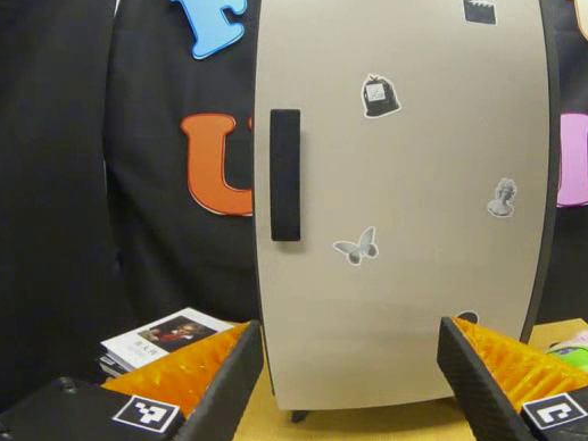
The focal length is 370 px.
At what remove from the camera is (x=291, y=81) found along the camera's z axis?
308mm

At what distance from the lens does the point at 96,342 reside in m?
0.900

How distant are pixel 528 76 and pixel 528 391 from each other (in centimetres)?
37.1

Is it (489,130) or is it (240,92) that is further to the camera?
(240,92)

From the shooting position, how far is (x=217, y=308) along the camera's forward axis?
3.094 ft

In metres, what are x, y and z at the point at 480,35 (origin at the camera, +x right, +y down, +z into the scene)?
(0.190, -0.215, 0.294)

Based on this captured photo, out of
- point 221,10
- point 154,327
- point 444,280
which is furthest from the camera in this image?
point 221,10

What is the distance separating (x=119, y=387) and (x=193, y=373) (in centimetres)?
2.8

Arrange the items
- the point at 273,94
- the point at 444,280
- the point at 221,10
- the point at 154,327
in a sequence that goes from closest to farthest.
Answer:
1. the point at 273,94
2. the point at 444,280
3. the point at 154,327
4. the point at 221,10

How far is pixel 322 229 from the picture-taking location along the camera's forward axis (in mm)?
345

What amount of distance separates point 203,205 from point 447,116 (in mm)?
698

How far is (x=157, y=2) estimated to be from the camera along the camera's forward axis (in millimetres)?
833

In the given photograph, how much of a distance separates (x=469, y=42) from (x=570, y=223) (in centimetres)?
70.8

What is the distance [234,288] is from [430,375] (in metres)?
0.610

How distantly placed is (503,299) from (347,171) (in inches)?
9.98

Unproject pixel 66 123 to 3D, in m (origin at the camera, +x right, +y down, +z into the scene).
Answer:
(-0.598, -0.247, 0.775)

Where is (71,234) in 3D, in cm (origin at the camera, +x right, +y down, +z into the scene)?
(-59.1, 6.6, 83.5)

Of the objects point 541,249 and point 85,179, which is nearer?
point 541,249

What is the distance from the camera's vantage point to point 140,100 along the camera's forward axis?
0.880 m

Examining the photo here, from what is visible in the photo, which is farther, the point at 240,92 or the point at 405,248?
the point at 240,92

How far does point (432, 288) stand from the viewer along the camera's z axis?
0.364 m

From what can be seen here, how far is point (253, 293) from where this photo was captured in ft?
2.990

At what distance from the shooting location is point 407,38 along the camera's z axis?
0.298 m
